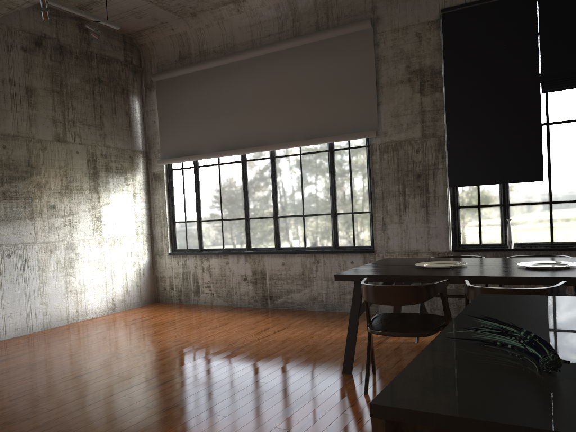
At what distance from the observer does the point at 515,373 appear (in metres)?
1.04

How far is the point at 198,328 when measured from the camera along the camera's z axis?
7.44 metres

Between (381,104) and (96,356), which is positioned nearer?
(96,356)

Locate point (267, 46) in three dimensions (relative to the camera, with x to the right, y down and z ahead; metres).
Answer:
(-0.34, -3.08, 8.31)

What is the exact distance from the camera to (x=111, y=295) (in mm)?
9108

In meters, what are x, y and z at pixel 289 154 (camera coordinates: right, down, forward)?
(0.02, -1.33, 8.52)

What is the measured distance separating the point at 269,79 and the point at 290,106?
638 mm

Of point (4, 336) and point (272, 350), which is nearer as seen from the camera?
point (272, 350)

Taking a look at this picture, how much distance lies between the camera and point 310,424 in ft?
12.5

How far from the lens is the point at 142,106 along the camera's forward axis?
391 inches

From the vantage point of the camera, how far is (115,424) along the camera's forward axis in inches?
159

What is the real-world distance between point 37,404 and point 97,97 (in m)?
6.05

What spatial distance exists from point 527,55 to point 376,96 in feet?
6.86

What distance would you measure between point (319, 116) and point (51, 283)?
5.12 metres

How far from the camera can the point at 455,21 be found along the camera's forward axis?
6987 mm

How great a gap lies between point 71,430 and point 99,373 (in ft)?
4.94

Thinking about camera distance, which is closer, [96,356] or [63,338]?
[96,356]

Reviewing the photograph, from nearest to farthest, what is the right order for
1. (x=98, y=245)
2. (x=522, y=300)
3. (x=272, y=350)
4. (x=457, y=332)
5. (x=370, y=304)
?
1. (x=457, y=332)
2. (x=522, y=300)
3. (x=370, y=304)
4. (x=272, y=350)
5. (x=98, y=245)

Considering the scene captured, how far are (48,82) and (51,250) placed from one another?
2.74 m

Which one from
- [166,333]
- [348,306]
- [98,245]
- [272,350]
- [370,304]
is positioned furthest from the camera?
[98,245]

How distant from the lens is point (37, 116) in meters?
7.96

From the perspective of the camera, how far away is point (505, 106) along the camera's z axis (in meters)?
6.73

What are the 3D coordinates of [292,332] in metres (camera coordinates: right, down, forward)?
(0.07, 1.38, 6.89)
